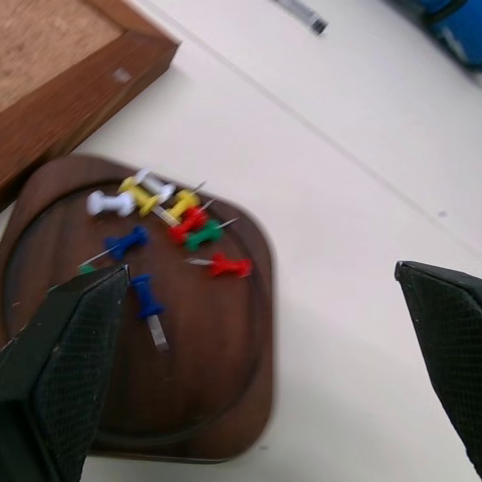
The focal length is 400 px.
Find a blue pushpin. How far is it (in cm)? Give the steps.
Location: (152, 308)
Edges: (141, 275), (161, 349)
Span in the image = √((161 − 141)² + (349 − 275)²) = 77 px
Actual span ≈ 2.7 cm
Distance from the camera = focal length × actual span ÷ span in the image = 400 × 2.7 ÷ 77 = 14.0 cm
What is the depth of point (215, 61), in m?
0.229
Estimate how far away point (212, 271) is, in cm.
15.8
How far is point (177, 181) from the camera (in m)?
0.178
